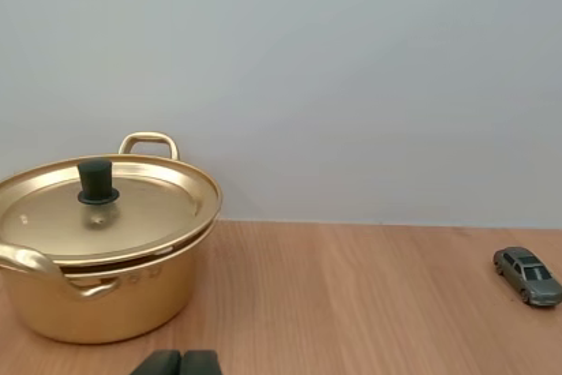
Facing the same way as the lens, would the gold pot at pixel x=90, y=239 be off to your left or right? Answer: left
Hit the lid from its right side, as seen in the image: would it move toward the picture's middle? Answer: no
